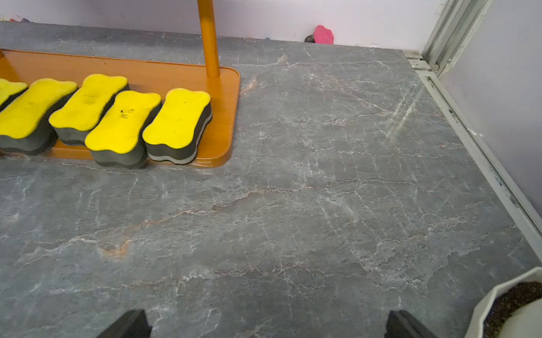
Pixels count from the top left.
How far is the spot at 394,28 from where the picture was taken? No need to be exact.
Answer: Depth: 39 cm.
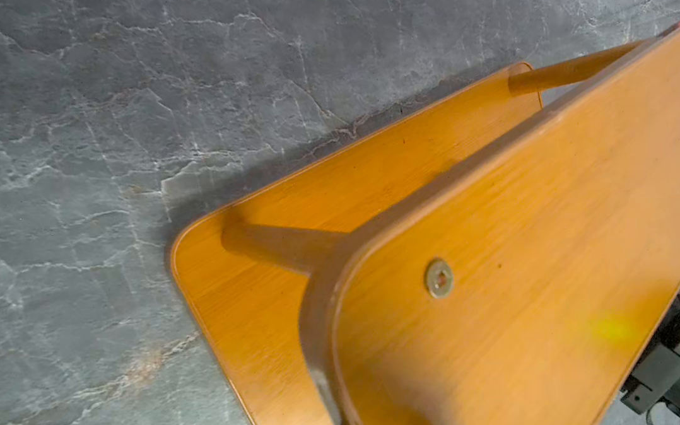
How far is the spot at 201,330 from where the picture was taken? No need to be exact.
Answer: Depth: 20 cm.
